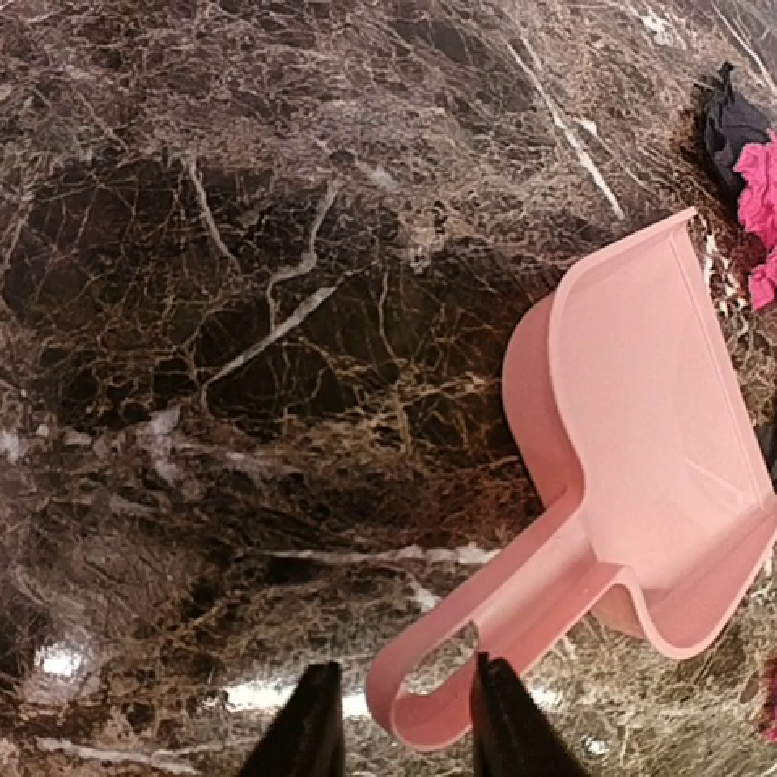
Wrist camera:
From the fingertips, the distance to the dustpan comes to 13.5 centimetres.
